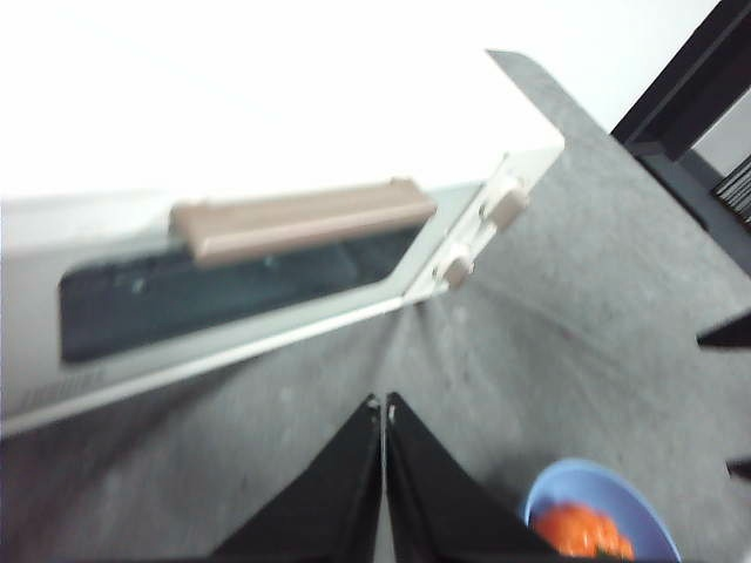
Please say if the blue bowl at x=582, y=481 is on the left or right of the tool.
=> Right.
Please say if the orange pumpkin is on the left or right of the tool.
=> Right.
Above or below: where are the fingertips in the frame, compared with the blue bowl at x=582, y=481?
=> Above.
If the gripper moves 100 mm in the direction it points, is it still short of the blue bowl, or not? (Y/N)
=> Y.
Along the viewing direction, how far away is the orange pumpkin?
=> 368 mm.
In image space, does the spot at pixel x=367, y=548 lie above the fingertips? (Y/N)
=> N.
